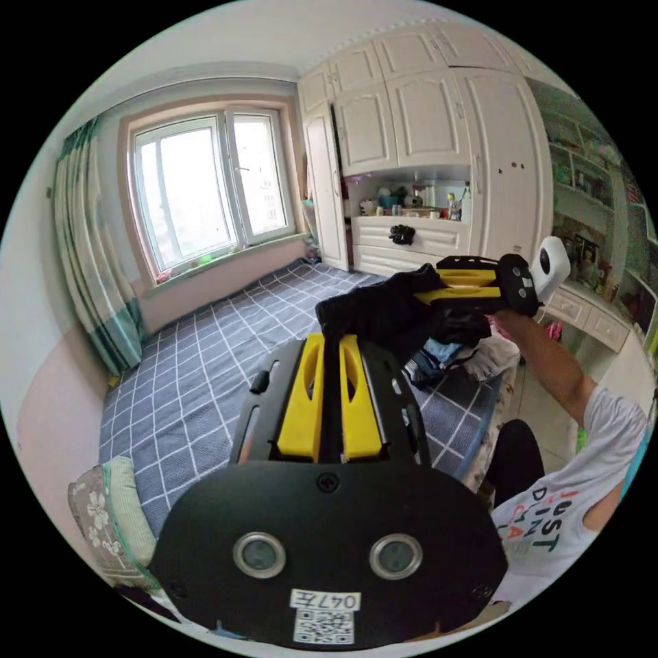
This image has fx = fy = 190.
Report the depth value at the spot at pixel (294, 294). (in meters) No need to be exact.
1.56 m

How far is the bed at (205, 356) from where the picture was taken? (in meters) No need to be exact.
1.00 m

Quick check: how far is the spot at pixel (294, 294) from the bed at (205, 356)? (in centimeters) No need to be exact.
85 cm

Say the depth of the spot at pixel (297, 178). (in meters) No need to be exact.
1.58 m

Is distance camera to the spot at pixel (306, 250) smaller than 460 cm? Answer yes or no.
Yes

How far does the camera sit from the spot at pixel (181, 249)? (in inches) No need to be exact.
55 in

